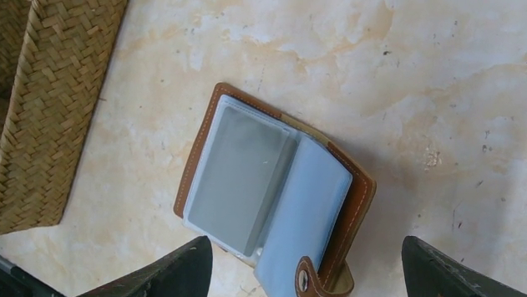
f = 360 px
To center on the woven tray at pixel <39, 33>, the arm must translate left.
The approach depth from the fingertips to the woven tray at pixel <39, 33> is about 16.2 centimeters.
